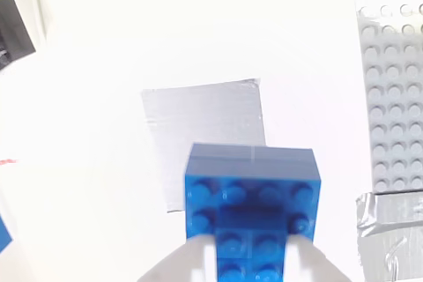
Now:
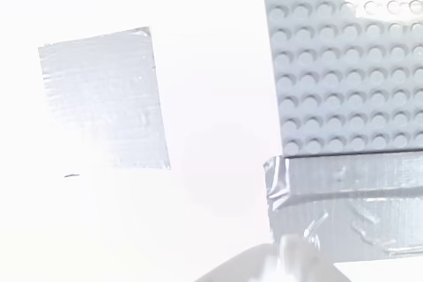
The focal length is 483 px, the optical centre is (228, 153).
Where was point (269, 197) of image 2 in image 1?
[359, 227]
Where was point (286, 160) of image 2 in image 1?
[376, 196]
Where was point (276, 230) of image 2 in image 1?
[363, 254]
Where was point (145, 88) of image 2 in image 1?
[252, 135]
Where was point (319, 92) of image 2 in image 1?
[405, 139]
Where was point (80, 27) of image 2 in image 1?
[188, 77]
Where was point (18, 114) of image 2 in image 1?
[119, 154]
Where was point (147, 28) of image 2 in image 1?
[255, 80]
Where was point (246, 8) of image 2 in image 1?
[346, 67]
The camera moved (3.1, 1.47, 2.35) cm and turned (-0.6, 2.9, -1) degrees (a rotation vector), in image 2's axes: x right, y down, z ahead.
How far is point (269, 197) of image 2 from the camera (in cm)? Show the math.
Match in image 1: (359, 227)
Lens distortion: too large to triangulate
Estimated depth ≈ 18.5 cm
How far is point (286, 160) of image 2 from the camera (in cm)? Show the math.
Match in image 1: (376, 196)
Lens distortion: too large to triangulate
Estimated depth ≈ 17.6 cm
